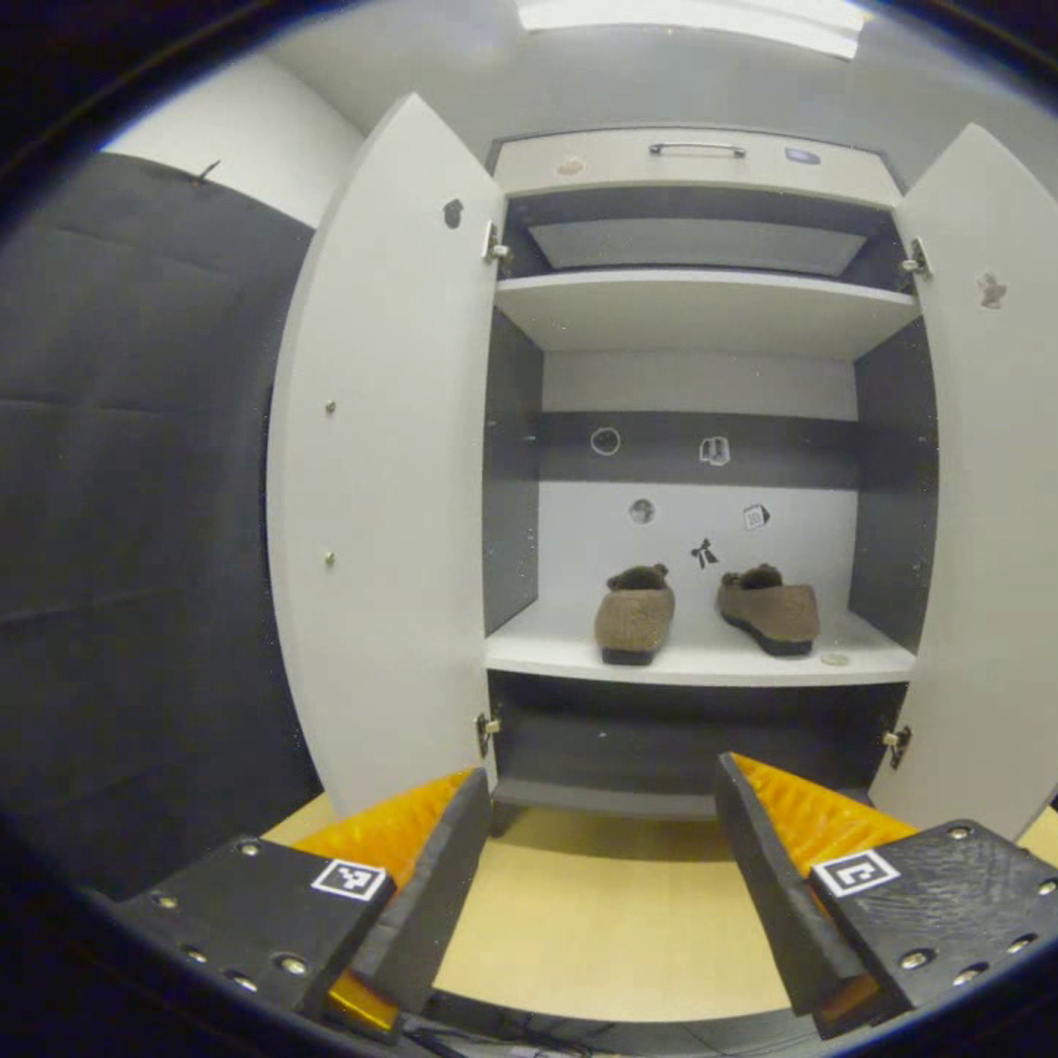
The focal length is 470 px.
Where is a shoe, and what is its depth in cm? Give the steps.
Location: (635, 607)
Edge pixels: (597, 614), (672, 614)
Size in the image = 672 - 597 = 75 px
True size ≈ 8.4 cm
Distance = focal length × true size / size in the image = 470 × 8.4 / 75 = 52.6 cm
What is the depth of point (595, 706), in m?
0.853
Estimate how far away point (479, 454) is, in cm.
50.3
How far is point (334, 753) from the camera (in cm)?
25.3
